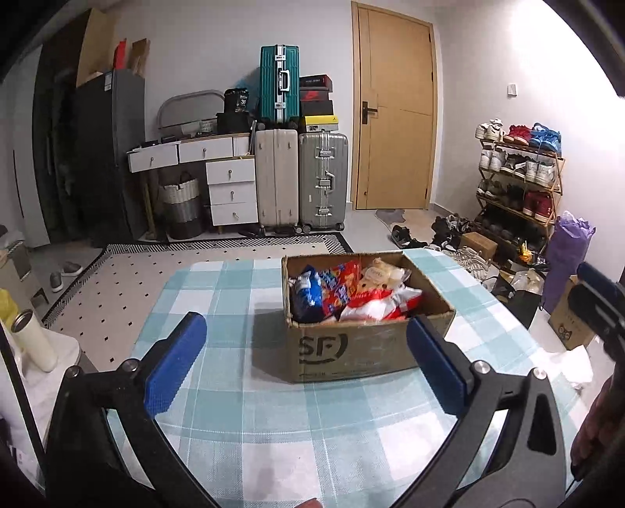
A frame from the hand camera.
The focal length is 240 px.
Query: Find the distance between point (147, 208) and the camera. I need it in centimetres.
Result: 174.0 centimetres.
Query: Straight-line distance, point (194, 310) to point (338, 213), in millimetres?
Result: 1729 millimetres.
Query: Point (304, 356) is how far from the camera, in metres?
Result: 0.287 metres.
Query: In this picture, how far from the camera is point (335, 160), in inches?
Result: 72.0 inches.
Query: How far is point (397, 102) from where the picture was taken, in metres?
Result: 2.089 metres.
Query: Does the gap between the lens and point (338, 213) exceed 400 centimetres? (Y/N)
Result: N.
